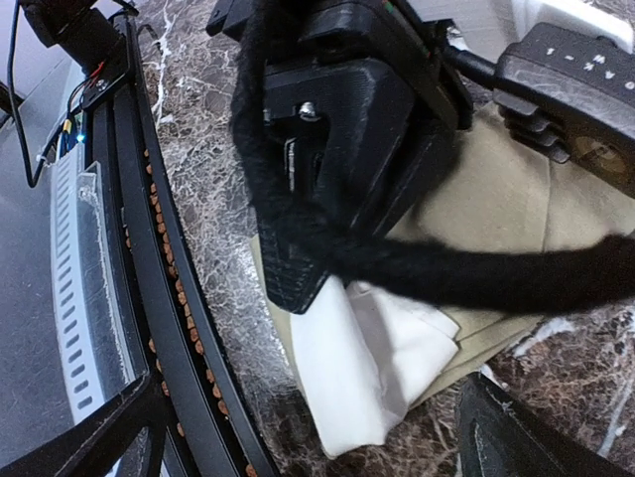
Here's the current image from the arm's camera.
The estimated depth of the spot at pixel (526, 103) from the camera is 0.07 m.
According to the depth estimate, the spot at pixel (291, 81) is 0.10 m from the camera.
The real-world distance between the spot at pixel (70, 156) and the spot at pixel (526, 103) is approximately 0.35 m.
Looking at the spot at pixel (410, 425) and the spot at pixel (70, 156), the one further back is the spot at pixel (70, 156).
